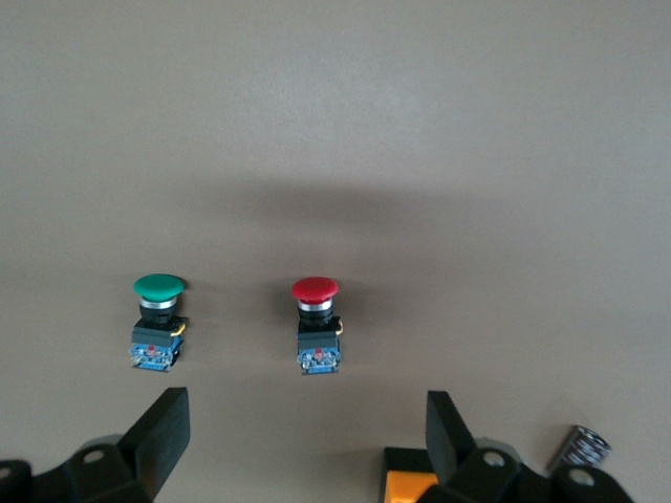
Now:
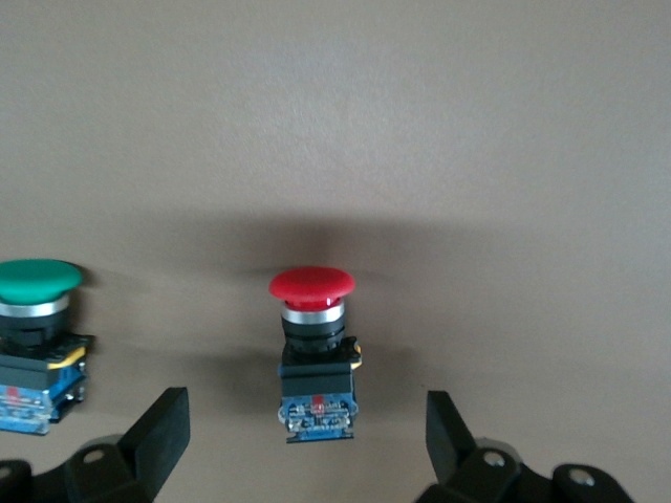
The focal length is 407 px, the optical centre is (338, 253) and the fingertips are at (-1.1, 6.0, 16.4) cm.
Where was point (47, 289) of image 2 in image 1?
[168, 294]
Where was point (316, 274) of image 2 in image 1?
[316, 283]
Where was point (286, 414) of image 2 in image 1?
[301, 359]
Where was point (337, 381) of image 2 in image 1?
[328, 341]
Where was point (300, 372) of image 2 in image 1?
[308, 336]
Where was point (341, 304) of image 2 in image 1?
[330, 299]
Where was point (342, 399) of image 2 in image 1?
[331, 351]
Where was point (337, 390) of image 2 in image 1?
[328, 345]
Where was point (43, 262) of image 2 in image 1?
[160, 277]
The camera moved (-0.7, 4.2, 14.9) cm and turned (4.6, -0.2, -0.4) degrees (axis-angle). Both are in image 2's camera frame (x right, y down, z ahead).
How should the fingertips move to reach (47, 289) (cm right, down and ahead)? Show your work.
Same point in image 1: (168, 294)
Lens distortion: small
Corrected for the turn = (168, 294) rotated by (-4.6, 0.2, 0.4) degrees = (167, 326)
Parallax in x = 167 - 47 = 120 px
Pixels from centre = 167 - 338 = -171 px
Depth = (focal length * move right - pixels from centre * move ahead) / parallax = (407 * (-0.7) - (-171) * 14.9) / 120 = (-284.9 - (-2547.9)) / 120 = 2263 / 120 = 18.9 cm
Right of the camera: about -13.7 cm
Down from the camera: about 1.7 cm
From the fingertips = (right, down, depth) - fingertips = (-13.7, 1.7, 18.9) - (-1.1, 6.0, 16.4) = (-12.6, -4.3, 2.5) cm
Between the fingers? no
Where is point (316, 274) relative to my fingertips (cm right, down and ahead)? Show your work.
Same point in image 1: (316, 283)
Lens distortion: small
Corrected for the turn = (316, 283) rotated by (-4.6, 0.2, 0.4) degrees = (317, 316)
Parallax in y = 316 - 274 = 42 px
Pixels from centre = 316 - 253 = 63 px
Depth = (focal length * move down - pixels from centre * move ahead) / parallax = (407 * 4.2 - 63 * 14.9) / 42 = (1709.4 - 938.7) / 42 = 770.7 / 42 = 18.4 cm
Right of the camera = (x - centre x) * depth / focal length = (316 - 338) * 18.4 / 407 = -1.0 cm
Down from the camera = (y - centre y) * depth / focal length = (274 - 253) * 18.4 / 407 = 0.9 cm
From the fingertips = (right, down, depth) - fingertips = (-1.0, 0.9, 18.4) - (-1.1, 6.0, 16.4) = (0.1, -5.1, 2.0) cm
Between the fingers? no
